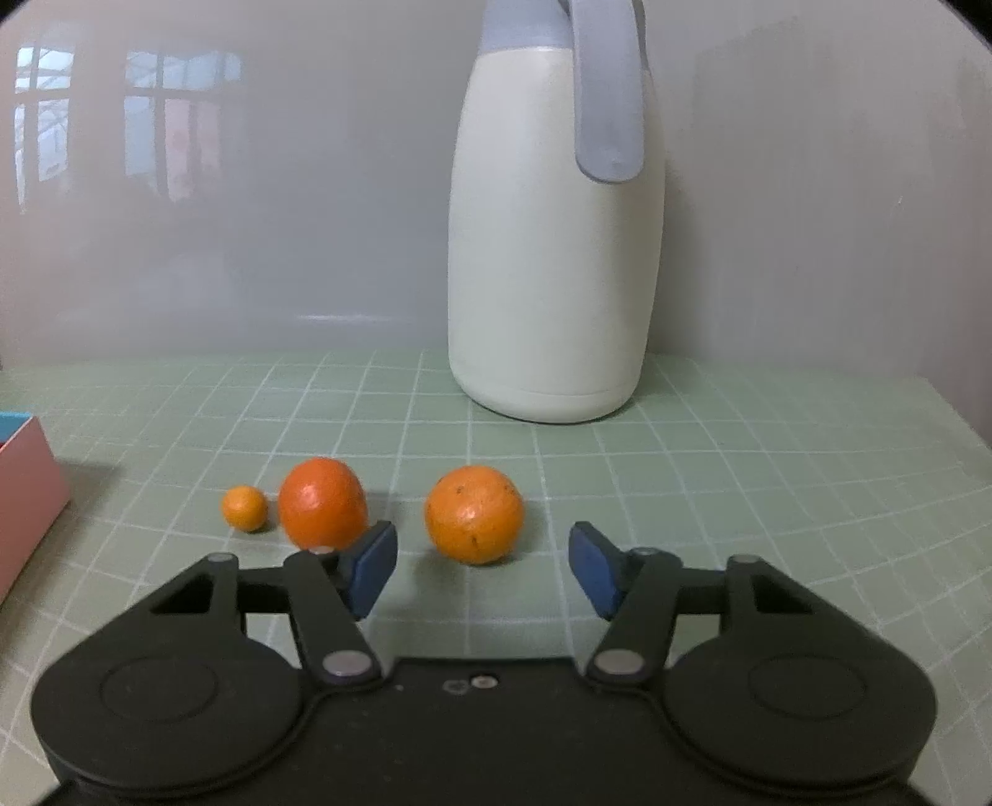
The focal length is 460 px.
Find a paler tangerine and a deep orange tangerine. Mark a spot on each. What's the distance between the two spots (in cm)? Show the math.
Paler tangerine: pixel (475, 513), depth ≈ 16.3 cm
Deep orange tangerine: pixel (323, 502), depth ≈ 16.1 cm
Offset in the image plane ≈ 5.6 cm
Depth offset = 16.3 − 16.1 = 0.2 cm
Straight-line distance = √(offset in the image plane² + depth offset²) = √(5.6² + 0.2²) = 5.6 cm
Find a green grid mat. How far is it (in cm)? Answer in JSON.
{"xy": [713, 471], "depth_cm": 23.1}
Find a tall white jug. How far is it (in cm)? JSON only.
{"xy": [552, 235], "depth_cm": 20.7}
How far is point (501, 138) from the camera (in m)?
0.194
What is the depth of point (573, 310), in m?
0.228
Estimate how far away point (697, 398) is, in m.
0.299
